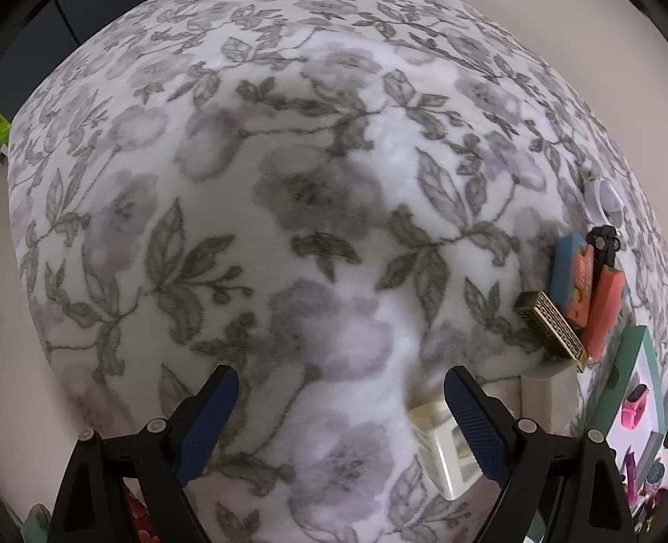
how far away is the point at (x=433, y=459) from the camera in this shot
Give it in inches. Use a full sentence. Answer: In camera coordinates, the point at (x=433, y=459) has a depth of 4.2 inches.
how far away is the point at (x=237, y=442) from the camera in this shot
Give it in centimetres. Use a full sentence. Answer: The point at (x=237, y=442) has a depth from the camera of 11.9 centimetres.
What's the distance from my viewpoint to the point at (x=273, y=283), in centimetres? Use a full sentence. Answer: The point at (x=273, y=283) is at a depth of 13.8 centimetres.
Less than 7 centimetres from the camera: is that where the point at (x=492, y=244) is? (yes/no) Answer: No
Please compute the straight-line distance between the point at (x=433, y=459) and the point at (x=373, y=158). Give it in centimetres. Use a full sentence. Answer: The distance separating the point at (x=433, y=459) and the point at (x=373, y=158) is roughly 17.1 centimetres.
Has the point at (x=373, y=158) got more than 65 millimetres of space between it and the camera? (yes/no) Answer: Yes
